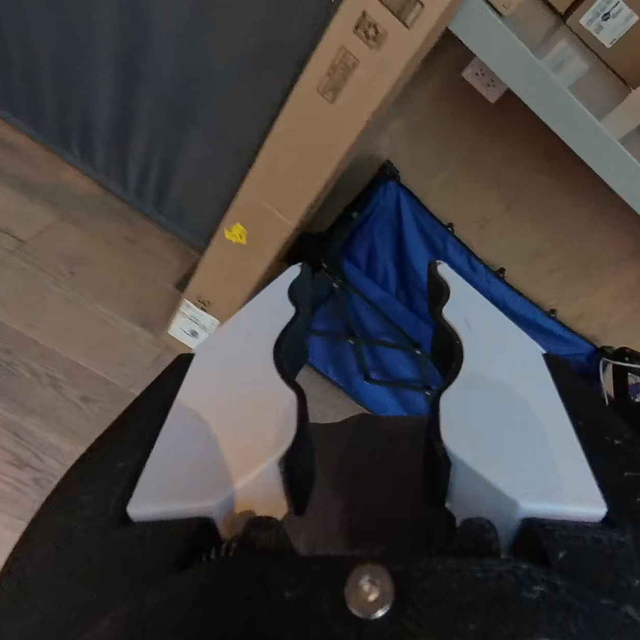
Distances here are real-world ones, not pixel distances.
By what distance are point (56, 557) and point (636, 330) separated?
1694mm

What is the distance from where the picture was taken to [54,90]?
1190mm

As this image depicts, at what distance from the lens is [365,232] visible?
4.469 feet

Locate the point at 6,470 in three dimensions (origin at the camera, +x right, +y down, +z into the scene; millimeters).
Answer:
(-648, 317, 997)

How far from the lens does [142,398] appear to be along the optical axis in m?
0.088

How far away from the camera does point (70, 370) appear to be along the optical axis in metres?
1.139

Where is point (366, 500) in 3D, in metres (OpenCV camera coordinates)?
(0.033, 0.113, 0.264)

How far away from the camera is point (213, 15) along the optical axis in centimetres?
90.2

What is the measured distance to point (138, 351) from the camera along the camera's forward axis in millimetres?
1234

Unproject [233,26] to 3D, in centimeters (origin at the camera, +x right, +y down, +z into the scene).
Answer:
(-17.3, -63.1, 90.4)

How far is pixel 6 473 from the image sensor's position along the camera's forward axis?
39.21 inches

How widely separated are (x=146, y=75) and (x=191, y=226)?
1.421 ft

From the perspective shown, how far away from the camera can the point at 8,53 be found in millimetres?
1157

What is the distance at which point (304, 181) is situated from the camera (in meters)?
0.835

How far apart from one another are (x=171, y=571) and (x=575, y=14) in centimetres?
166.3

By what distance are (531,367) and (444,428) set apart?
0.089 feet

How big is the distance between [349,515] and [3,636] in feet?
0.752
